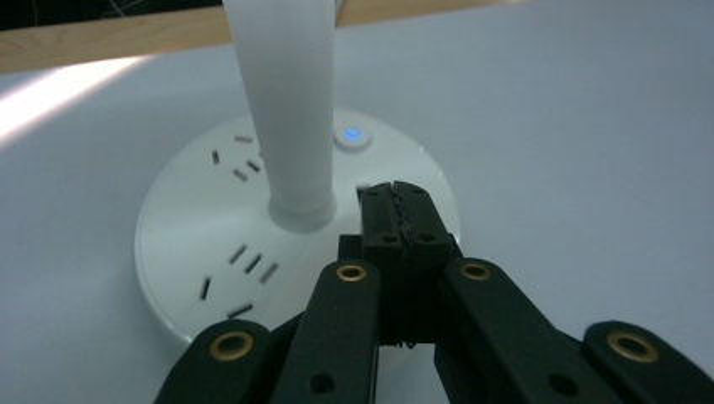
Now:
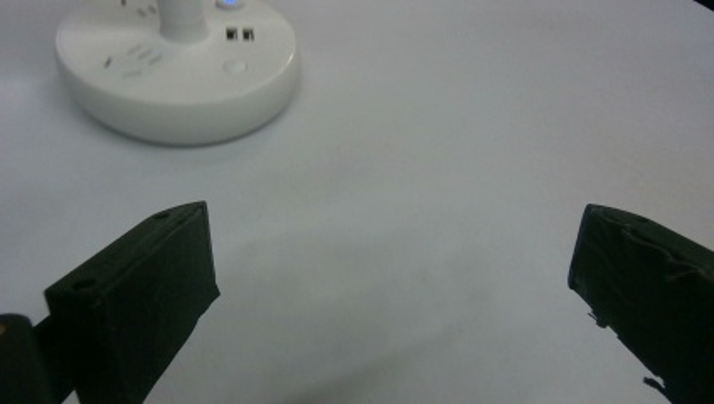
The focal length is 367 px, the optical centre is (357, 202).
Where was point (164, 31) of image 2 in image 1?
[276, 212]
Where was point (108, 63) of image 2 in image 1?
[205, 290]
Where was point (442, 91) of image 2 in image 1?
[639, 227]
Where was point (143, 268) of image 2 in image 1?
on the gripper
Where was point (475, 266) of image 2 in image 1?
out of view
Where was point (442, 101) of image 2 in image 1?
[645, 247]
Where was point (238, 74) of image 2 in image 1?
hidden
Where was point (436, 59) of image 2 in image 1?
[614, 167]
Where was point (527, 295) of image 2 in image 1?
out of view
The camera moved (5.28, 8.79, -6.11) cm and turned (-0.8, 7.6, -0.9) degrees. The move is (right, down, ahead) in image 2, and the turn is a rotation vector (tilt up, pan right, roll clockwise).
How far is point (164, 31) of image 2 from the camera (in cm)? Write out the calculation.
In image 1: (276, 212)
Lens distortion: small
Without the rotation = (276, 212) rotated by (0.8, -7.6, 0.9) degrees = (223, 205)
Parallax in y = 205 - 31 = 174 px
Pixels from centre = 205 - 202 = 3 px
Depth = (focal length · move down - pixels from centre · move ahead) / parallax = (367 · 8.79 - 3 · (-6.11)) / 174 = (3225.93 - (-18.33)) / 174 = 3244.26 / 174 = 18.6 cm
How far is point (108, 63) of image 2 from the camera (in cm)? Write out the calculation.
In image 1: (205, 290)
Lens distortion: small
Without the rotation = (205, 290) rotated by (0.8, -7.6, 0.9) degrees = (143, 287)
Parallax in y = 287 - 63 = 224 px
Pixels from centre = 287 - 202 = 85 px
Depth = (focal length · move down - pixels from centre · move ahead) / parallax = (367 · 8.79 - 85 · (-6.11)) / 224 = (3225.93 - (-519.35)) / 224 = 3745.28 / 224 = 16.7 cm
